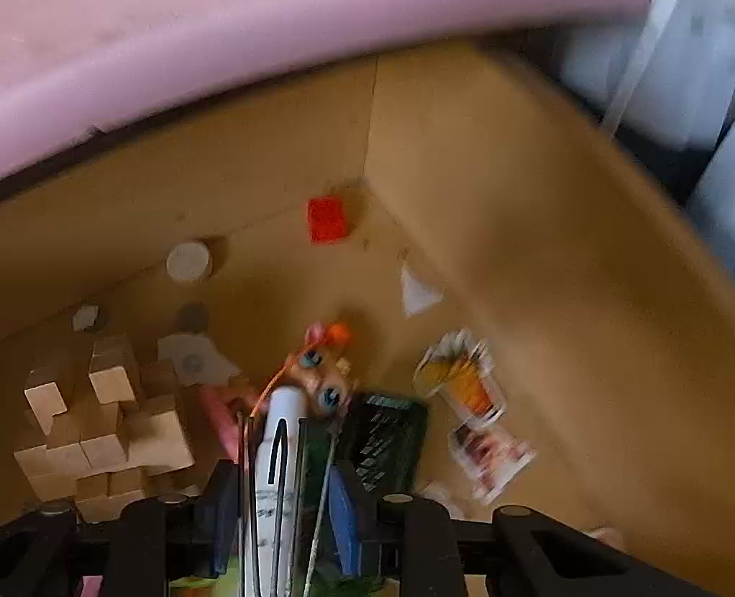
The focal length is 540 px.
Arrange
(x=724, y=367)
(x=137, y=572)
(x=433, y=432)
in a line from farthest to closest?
(x=433, y=432) → (x=724, y=367) → (x=137, y=572)

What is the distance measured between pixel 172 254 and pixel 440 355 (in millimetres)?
158

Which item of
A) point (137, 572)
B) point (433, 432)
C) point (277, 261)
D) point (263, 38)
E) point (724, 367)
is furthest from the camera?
point (277, 261)

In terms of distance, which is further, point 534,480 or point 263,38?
point 534,480

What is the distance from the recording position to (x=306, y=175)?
30.7cm

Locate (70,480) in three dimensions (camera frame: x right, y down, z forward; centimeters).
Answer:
(-11.8, 7.3, 18.5)

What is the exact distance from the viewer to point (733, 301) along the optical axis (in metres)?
0.156

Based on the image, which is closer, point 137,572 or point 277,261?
point 137,572

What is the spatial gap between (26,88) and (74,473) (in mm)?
153

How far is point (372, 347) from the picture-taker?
0.936 feet

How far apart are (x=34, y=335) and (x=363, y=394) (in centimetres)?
18.9

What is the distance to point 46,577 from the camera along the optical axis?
60 mm

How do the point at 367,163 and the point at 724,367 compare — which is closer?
the point at 724,367

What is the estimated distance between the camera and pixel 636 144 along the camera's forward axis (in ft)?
0.910

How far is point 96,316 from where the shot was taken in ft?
0.889

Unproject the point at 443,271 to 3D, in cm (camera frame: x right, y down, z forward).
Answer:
(4.3, -1.6, 30.8)

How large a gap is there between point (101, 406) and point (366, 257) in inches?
6.78

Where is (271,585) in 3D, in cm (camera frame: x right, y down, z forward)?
(-3.5, 11.2, 18.9)

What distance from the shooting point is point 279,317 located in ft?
0.939

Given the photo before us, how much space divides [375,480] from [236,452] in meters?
0.062

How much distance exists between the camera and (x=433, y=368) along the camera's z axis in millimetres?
284

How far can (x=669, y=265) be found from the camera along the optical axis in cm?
16.9

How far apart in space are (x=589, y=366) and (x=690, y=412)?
5.7 cm
